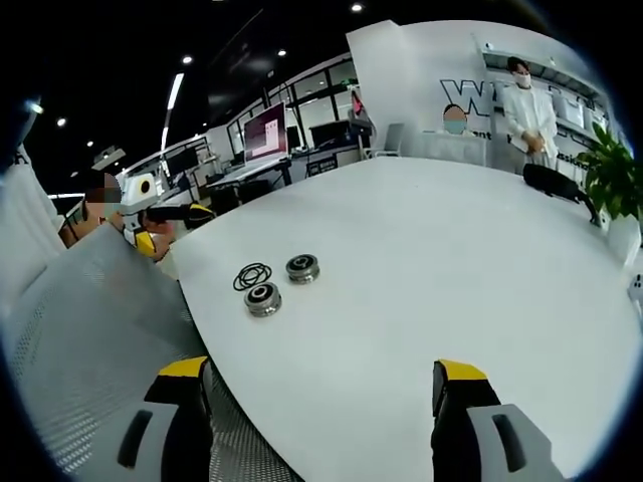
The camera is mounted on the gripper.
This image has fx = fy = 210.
camera range to the spot at (x=374, y=408) ... 12.5 centimeters.
range to the spot at (x=235, y=128) ... 412.7 centimeters.
the wheels at (x=263, y=298) depth ... 22.3 centimeters.
depth at the spot at (x=406, y=354) ... 15.8 centimeters.
viewer distance to the spot at (x=298, y=91) ... 305.8 centimeters.
